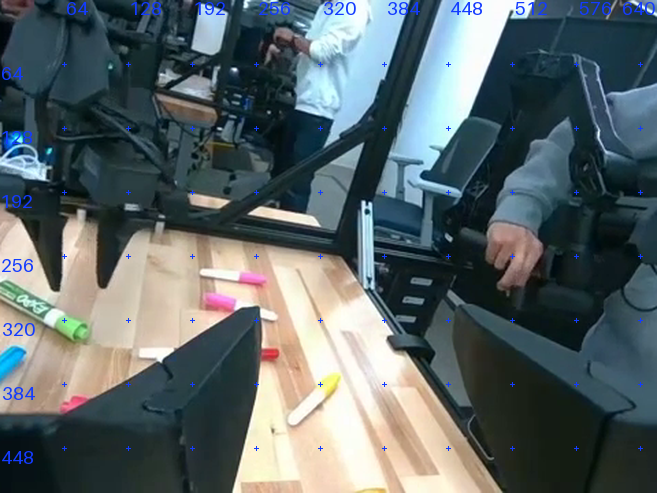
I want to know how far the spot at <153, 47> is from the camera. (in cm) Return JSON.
{"value_cm": 37.3}
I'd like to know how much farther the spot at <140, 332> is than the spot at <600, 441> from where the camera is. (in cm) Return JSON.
{"value_cm": 37.8}
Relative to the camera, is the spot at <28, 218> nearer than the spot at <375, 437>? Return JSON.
{"value": true}
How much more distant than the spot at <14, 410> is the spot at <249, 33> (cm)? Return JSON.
{"value_cm": 233.9}
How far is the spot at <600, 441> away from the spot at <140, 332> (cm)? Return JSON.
{"value_cm": 44.4}
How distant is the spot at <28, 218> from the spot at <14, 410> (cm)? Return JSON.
{"value_cm": 14.5}
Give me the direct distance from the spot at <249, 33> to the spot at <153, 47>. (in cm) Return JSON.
{"value_cm": 255.8}
